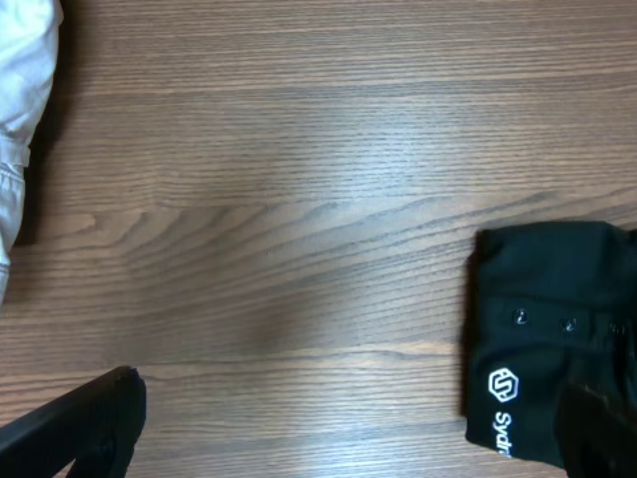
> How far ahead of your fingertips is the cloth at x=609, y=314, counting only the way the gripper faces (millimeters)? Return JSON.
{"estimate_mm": 201}
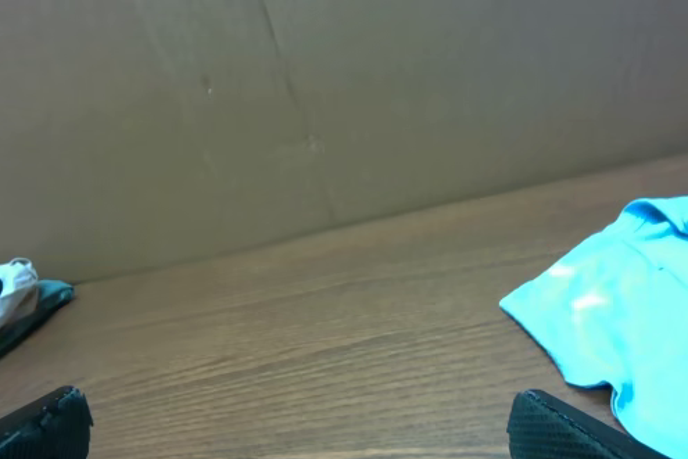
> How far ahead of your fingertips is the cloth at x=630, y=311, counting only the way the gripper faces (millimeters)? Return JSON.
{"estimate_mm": 216}
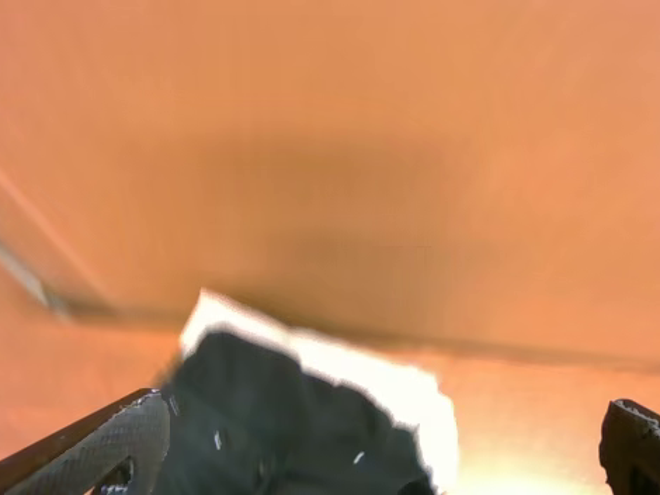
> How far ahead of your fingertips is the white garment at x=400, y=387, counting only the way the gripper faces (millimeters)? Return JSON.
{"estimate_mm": 241}
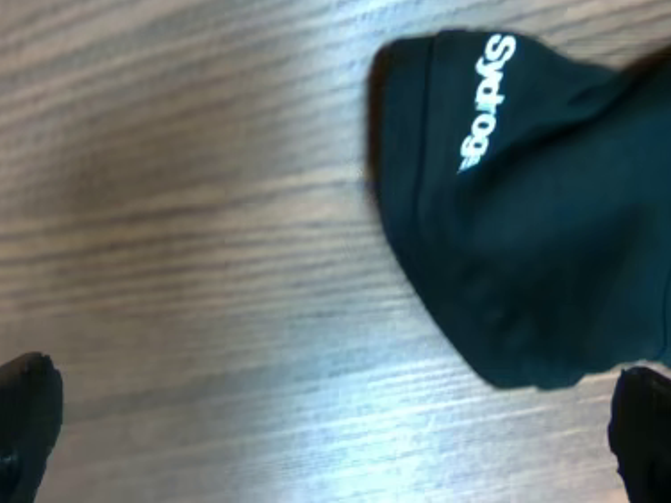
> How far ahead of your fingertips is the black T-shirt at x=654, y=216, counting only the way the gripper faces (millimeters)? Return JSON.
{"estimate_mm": 122}
